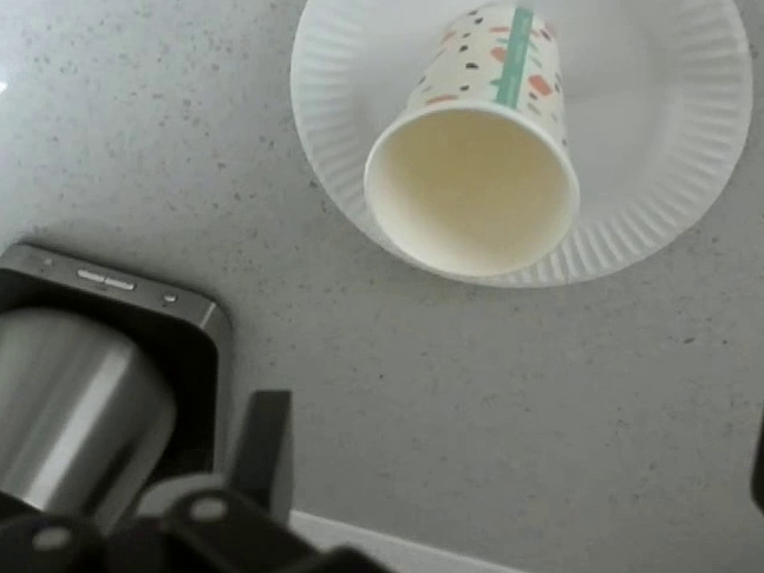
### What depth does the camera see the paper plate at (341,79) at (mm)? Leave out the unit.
433

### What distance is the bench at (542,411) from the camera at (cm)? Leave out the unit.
57.9

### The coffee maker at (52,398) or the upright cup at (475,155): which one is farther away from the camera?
coffee maker

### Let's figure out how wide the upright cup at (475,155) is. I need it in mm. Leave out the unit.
78

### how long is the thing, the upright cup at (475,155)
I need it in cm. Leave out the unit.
11.7

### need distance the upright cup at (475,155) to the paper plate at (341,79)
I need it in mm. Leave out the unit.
128

